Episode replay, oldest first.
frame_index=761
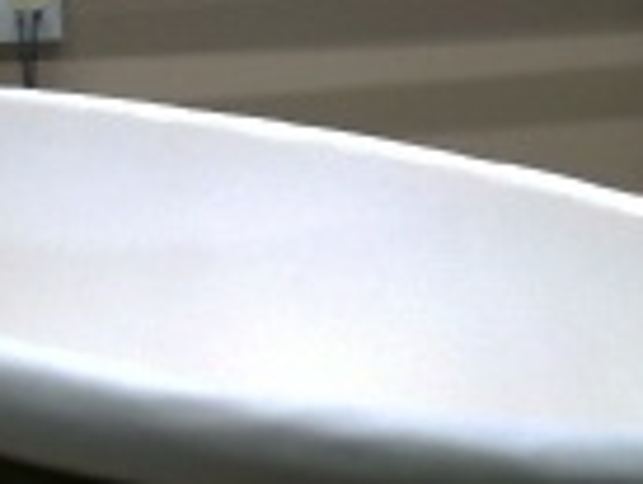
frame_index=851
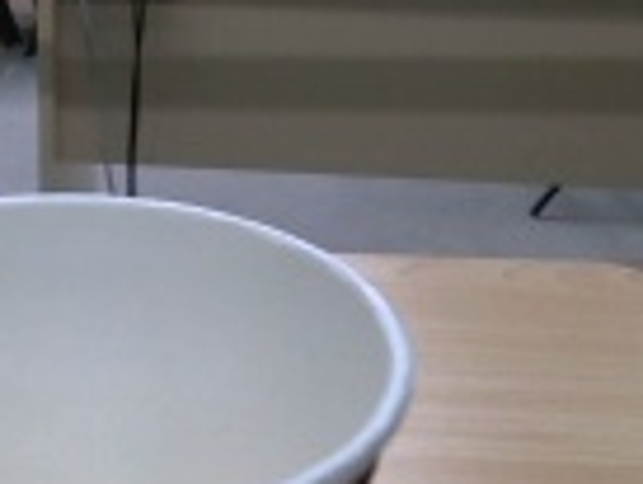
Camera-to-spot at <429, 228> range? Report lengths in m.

2.26 m

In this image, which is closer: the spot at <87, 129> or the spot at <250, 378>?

the spot at <250, 378>

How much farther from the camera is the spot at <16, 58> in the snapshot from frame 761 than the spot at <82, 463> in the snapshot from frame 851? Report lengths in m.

1.18 m

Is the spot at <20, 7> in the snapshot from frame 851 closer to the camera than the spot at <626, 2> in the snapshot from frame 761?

no

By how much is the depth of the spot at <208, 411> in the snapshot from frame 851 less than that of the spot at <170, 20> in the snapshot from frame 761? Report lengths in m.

1.23 m

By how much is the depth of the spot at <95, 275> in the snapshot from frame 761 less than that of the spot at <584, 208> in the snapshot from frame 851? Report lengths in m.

2.29 m

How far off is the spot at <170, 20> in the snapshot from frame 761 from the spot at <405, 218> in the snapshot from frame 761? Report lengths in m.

1.30 m

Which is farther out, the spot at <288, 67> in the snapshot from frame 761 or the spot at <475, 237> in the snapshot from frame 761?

the spot at <288, 67> in the snapshot from frame 761

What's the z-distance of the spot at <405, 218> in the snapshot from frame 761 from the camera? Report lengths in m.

0.15 m

